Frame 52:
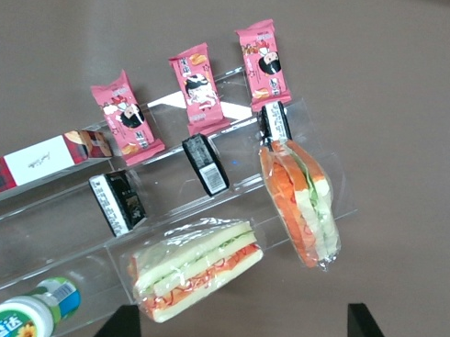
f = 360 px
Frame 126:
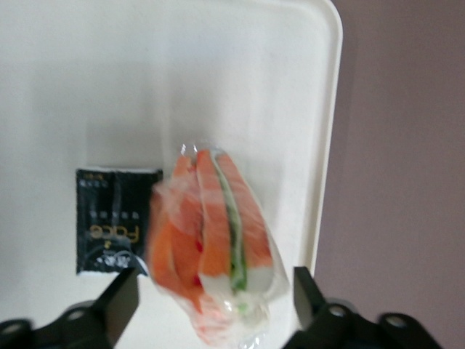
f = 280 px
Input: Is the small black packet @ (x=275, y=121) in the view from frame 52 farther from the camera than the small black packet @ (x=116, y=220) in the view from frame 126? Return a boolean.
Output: true
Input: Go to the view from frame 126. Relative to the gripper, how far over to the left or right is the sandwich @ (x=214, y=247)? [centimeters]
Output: left: 0.1 centimetres
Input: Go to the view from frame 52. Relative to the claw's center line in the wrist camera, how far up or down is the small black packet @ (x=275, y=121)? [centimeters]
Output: up: 9.4 centimetres
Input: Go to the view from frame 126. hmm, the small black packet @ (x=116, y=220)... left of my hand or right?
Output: left
